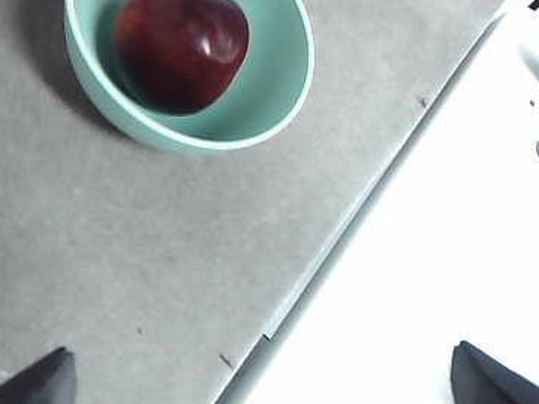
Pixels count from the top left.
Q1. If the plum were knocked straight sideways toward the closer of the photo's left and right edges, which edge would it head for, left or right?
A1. left

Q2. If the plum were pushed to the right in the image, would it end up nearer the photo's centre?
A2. yes

